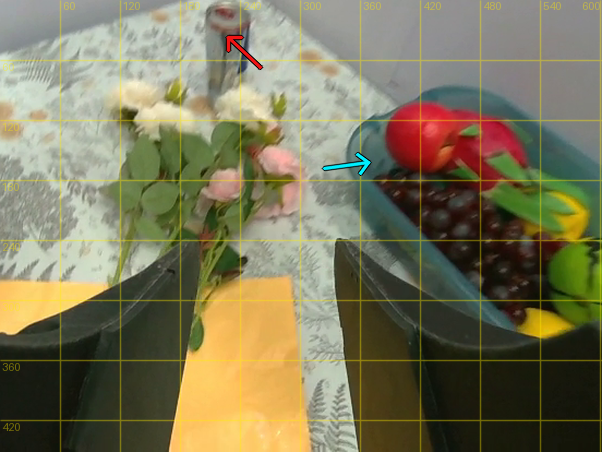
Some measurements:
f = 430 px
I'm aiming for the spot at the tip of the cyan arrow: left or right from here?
right

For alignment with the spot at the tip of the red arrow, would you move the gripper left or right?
left

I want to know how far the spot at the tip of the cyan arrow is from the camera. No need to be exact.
47 cm

